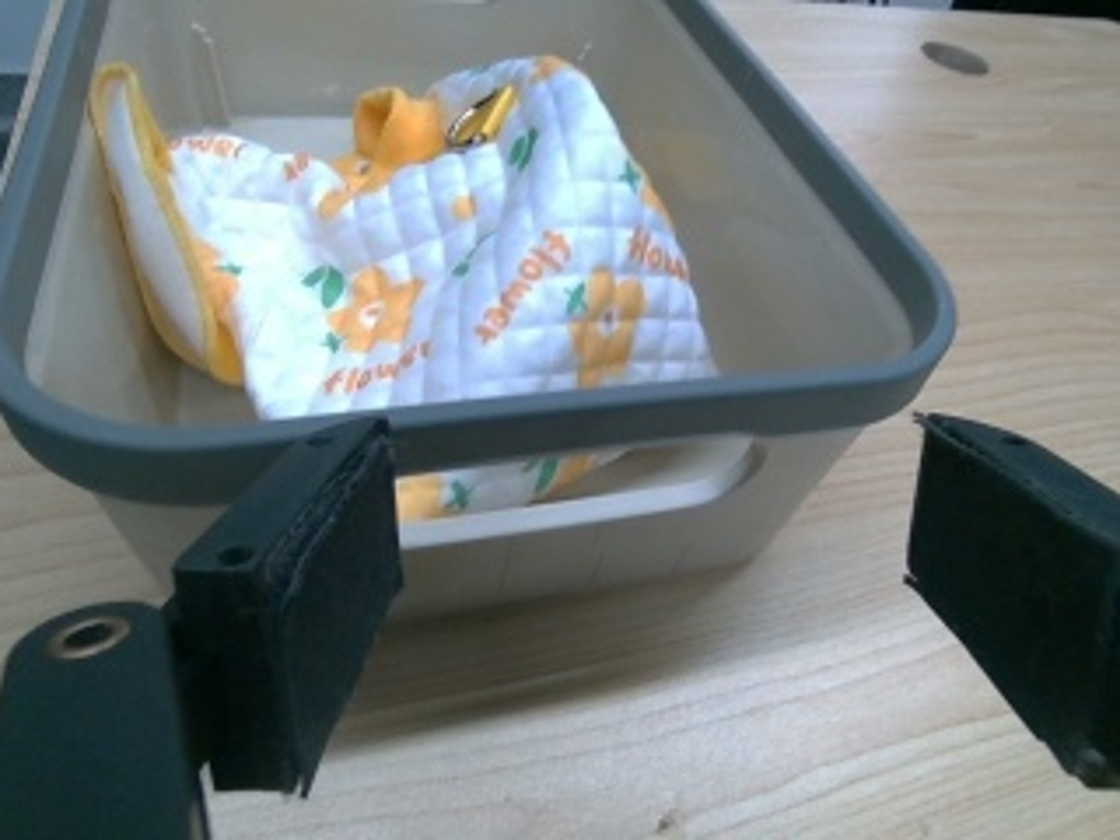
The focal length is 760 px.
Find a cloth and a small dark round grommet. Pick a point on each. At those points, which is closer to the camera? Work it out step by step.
Cloth: at (411, 271), depth ≈ 20.6 cm
Small dark round grommet: at (950, 57), depth ≈ 52.7 cm
Depths: 20.6 < 52.7
Closer to the camera: cloth
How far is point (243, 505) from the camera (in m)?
0.076
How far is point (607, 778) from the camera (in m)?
0.178
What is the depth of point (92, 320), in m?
0.162
